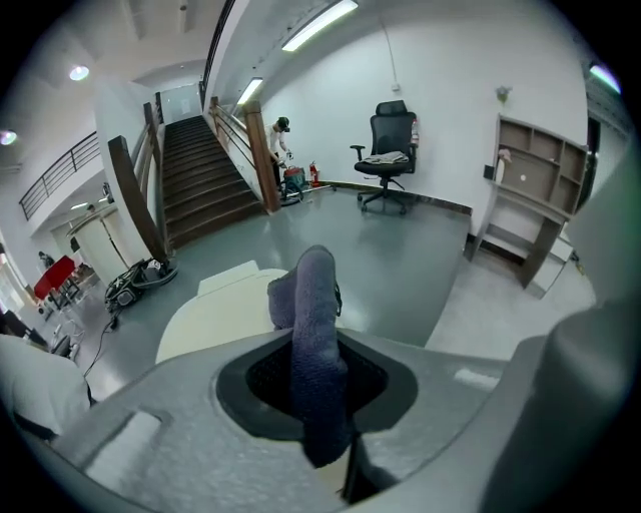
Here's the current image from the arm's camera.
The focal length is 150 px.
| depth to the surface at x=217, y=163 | 1.99 m. |
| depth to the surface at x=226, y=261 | 1.02 m. |
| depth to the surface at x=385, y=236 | 1.05 m. |
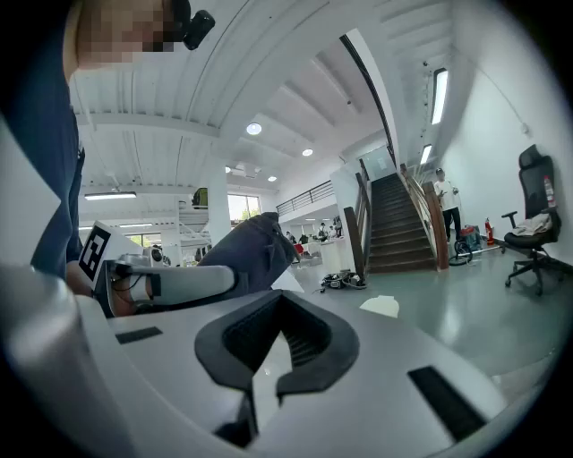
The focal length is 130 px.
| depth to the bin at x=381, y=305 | 0.67 m. |
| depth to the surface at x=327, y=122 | 5.48 m. |
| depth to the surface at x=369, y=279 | 1.98 m. |
